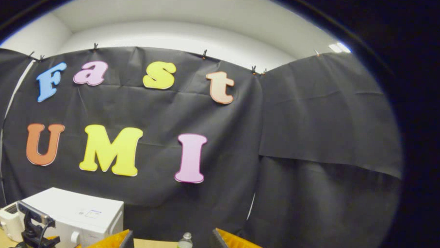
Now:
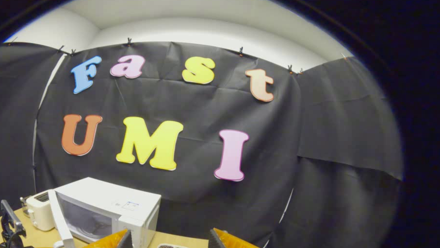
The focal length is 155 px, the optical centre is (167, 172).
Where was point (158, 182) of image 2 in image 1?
[120, 188]
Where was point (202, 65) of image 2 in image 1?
[163, 70]
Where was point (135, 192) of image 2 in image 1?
[98, 200]
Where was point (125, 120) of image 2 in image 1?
[87, 128]
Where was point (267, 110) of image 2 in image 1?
[226, 112]
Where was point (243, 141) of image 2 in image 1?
[202, 144]
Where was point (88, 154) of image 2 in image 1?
[52, 164]
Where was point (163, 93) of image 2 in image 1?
[124, 99]
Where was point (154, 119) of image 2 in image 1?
[114, 126]
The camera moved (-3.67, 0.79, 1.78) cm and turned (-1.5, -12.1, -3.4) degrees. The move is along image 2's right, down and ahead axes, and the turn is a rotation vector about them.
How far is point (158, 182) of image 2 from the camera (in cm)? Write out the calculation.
In image 1: (120, 188)
Lens distortion: small
Without the rotation = (120, 188) rotated by (1.5, 12.1, 3.4) degrees = (153, 182)
Disparity in x = 153 - 158 = -5 px, too small to triangulate
Depth by eye ≈ 88.3 cm
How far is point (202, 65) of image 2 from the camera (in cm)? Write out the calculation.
In image 1: (163, 70)
Lens distortion: too large to triangulate
Depth by eye ≈ 73.3 cm
